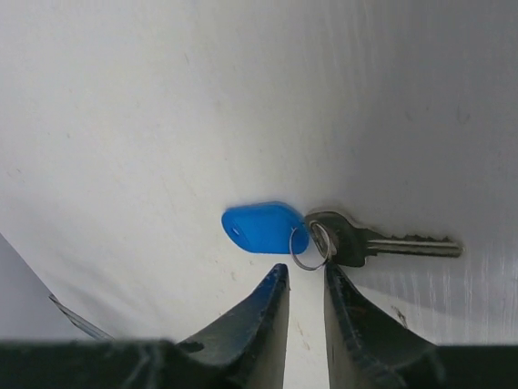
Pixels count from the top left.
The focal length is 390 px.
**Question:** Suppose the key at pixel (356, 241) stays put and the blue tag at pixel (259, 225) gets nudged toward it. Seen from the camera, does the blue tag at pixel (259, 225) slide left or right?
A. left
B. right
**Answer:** B

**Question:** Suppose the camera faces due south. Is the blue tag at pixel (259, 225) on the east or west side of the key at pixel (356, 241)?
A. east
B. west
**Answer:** A

